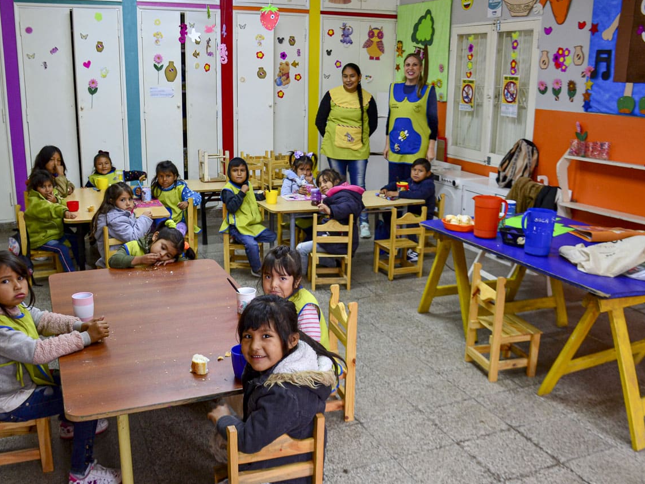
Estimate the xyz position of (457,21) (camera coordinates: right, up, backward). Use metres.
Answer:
(1.61, 2.62, -7.55)

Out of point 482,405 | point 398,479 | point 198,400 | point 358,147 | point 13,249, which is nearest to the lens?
point 198,400

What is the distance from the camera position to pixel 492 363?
13.1 feet

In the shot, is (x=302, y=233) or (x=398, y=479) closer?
(x=398, y=479)

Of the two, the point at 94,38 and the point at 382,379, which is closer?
the point at 382,379

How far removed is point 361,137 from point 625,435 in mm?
4484

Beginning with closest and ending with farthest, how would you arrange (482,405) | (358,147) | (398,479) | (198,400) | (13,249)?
1. (198,400)
2. (398,479)
3. (482,405)
4. (13,249)
5. (358,147)

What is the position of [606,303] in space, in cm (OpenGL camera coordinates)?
(151, -33, -336)

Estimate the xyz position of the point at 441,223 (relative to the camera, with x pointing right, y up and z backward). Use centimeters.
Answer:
(89, 14, -470)

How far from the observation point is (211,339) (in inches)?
107

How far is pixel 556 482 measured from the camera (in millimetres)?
3017

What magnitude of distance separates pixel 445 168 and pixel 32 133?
5.02m

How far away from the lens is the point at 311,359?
2254 millimetres

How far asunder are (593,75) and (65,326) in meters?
5.08

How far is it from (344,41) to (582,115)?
3801 mm

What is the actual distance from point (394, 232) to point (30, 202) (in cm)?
319

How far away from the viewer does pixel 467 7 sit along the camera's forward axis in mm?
7353

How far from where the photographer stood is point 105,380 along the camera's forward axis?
233 cm

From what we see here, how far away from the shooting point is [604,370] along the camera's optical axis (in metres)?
4.20

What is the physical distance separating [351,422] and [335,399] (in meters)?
0.16

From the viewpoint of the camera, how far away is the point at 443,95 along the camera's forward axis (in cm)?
792

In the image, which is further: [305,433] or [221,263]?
[221,263]

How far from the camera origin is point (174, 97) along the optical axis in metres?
7.93
